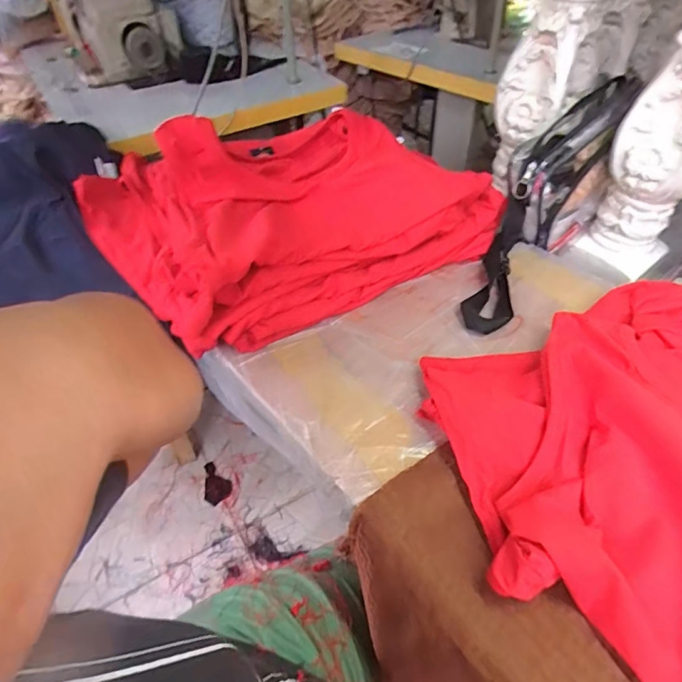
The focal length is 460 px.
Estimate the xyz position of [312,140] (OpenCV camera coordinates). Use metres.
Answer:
(-0.047, -0.330, 0.764)

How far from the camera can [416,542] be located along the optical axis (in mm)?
413

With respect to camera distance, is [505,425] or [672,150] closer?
[505,425]

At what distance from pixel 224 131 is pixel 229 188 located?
0.288 m

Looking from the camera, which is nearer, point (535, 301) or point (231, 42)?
point (535, 301)

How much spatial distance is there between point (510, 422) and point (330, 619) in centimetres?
28.1

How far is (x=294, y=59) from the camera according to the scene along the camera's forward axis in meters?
0.959

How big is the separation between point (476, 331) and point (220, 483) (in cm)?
81.9

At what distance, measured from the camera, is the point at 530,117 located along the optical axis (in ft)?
2.329

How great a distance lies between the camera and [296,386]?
1.796 feet

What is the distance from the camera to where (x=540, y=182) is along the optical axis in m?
0.651

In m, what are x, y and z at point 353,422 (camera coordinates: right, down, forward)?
(0.013, 0.089, 0.509)

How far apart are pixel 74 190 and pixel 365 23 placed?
1.002 meters

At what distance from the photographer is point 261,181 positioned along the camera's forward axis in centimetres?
67.3

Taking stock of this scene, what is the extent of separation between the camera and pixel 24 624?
106 mm

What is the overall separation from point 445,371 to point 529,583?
0.227 metres

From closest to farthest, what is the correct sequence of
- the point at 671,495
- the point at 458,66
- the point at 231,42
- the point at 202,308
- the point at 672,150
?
the point at 671,495, the point at 202,308, the point at 672,150, the point at 231,42, the point at 458,66

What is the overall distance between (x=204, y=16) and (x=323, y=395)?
974mm

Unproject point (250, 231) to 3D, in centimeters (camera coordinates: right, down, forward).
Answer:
(-11.5, -14.0, 59.1)

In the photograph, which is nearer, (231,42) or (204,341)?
(204,341)

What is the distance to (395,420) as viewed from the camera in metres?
0.510

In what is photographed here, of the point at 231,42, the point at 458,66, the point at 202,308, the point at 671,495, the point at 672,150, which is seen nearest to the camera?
the point at 671,495

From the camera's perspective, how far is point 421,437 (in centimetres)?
49.4
